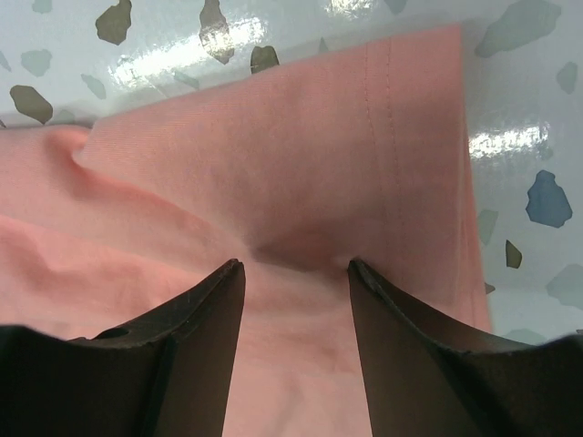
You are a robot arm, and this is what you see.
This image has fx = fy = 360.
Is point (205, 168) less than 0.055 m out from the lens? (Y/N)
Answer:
N
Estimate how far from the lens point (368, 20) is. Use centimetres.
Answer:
10.7 cm
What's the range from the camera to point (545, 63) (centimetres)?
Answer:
10.1 cm
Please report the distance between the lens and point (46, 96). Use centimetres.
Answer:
15.3 cm
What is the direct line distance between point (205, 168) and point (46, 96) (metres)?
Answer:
0.084 m
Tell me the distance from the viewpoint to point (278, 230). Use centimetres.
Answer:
14.5 cm
